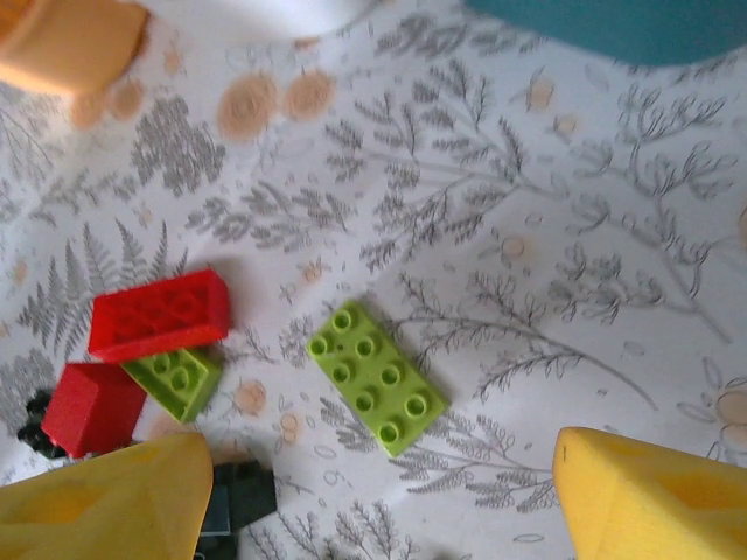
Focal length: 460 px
For this image, determine the depth of the lime brick. Answer in a sentence. -> The lime brick sits about 7.6 inches away.
